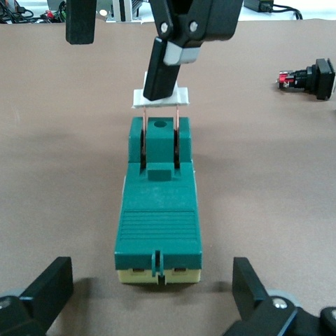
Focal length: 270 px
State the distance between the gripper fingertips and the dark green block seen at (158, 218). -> 4.2 centimeters
